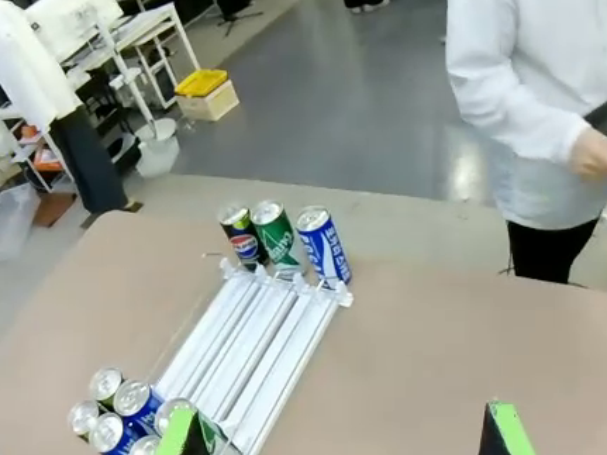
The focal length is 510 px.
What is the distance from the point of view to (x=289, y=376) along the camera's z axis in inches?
26.78

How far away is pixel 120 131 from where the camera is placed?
3323 mm

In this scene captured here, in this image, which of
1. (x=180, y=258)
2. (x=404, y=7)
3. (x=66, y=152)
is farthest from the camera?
(x=404, y=7)

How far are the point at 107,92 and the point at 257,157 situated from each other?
3.941ft

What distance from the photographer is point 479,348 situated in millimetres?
623

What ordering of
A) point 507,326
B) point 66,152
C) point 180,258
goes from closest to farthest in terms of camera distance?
point 507,326 → point 180,258 → point 66,152

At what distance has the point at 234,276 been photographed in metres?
0.860

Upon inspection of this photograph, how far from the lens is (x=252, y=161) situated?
278.6cm

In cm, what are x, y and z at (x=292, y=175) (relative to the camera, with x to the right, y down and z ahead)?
(-5.8, -26.1, 256.9)

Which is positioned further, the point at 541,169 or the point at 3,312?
the point at 3,312

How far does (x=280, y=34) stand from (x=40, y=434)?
3.916m

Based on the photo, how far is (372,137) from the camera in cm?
260.1

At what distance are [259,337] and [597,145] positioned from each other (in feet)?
1.923

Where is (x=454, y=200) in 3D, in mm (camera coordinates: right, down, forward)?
(626, -116, 2080)

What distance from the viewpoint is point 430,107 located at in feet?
8.700

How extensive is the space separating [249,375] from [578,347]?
1.466 feet

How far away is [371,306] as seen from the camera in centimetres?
73.0

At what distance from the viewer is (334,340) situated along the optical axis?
2.329 ft

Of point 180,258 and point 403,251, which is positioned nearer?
point 180,258

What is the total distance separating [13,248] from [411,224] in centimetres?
246.4

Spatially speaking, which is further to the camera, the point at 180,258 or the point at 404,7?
the point at 404,7

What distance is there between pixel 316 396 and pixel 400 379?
11.4 centimetres

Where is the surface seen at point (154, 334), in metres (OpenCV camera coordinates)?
(-0.255, 0.177, 0.834)
